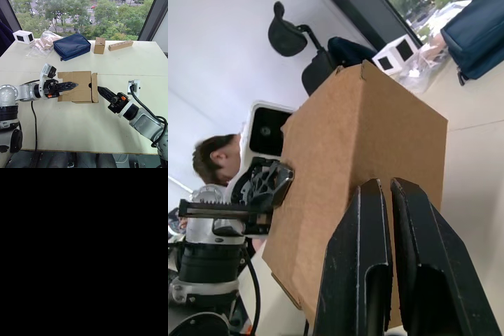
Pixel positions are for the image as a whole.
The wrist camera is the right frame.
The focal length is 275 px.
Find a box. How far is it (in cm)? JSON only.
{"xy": [356, 141], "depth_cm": 10.7}
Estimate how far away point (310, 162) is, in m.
0.137
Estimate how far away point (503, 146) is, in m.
0.275
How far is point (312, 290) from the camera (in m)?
0.105
